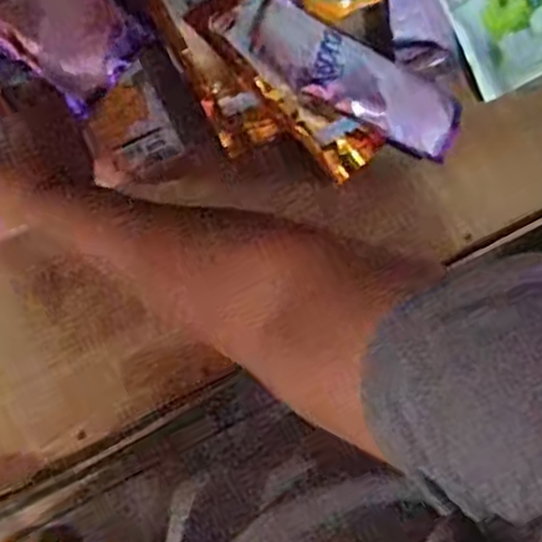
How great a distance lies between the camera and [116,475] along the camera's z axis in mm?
643

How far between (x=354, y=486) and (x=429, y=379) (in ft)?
0.519

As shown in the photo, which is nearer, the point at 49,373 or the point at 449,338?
the point at 449,338

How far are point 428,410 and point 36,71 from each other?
51.1 cm

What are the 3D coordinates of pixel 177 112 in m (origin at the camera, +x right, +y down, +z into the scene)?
(-0.087, -0.146, 0.681)

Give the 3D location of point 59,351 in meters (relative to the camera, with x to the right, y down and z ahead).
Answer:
(-0.192, 0.073, 0.658)

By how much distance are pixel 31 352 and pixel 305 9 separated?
1.311 ft

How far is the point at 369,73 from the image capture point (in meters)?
0.660

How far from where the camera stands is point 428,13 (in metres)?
0.703

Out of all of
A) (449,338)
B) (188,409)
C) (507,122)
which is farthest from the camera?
(507,122)

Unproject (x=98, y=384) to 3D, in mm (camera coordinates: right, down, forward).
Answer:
(-154, 101, 649)

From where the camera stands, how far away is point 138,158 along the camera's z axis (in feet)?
2.200

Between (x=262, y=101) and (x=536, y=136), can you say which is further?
(x=536, y=136)

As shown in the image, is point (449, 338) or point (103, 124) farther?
point (103, 124)

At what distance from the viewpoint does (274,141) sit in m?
0.649

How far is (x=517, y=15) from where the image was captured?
67.0cm

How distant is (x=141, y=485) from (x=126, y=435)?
0.046m

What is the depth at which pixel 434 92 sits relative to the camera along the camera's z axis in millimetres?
670

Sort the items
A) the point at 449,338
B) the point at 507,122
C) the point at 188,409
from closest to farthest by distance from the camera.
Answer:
1. the point at 449,338
2. the point at 188,409
3. the point at 507,122

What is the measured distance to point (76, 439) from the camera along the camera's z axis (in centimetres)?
63.8

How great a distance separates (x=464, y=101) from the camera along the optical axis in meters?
0.702

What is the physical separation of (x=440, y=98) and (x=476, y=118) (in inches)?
1.98

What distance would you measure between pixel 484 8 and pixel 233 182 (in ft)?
0.902
